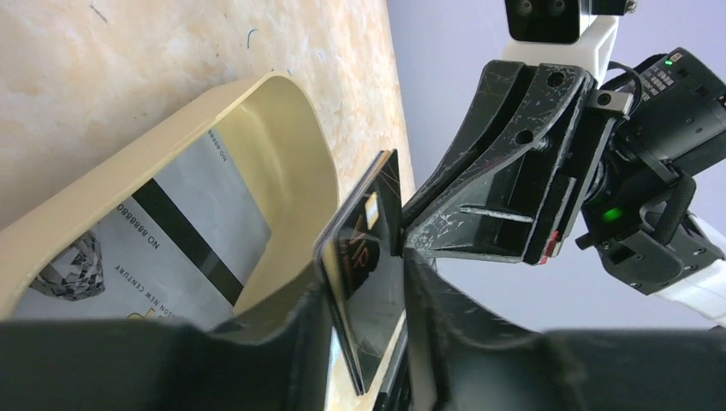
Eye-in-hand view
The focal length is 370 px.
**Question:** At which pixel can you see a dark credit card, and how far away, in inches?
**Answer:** (363, 258), 4.9 in

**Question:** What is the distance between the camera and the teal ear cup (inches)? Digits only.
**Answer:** Not in this picture.

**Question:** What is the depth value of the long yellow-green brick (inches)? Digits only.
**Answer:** Not in frame.

